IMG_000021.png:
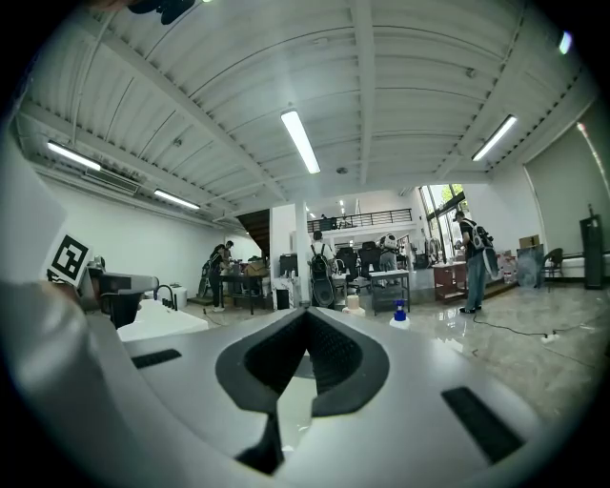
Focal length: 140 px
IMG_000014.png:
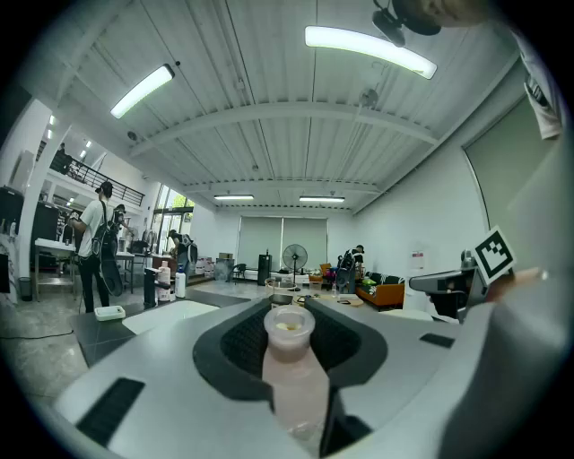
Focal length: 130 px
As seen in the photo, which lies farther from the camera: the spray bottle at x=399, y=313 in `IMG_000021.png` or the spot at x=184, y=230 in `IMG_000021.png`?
spot at x=184, y=230 in `IMG_000021.png`
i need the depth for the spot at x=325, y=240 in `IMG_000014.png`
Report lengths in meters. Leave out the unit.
5.29
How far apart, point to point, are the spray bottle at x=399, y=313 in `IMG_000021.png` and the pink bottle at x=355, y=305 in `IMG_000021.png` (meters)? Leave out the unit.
0.13
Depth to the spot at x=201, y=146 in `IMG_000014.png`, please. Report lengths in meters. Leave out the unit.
2.17
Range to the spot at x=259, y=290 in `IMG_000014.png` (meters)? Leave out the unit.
4.07
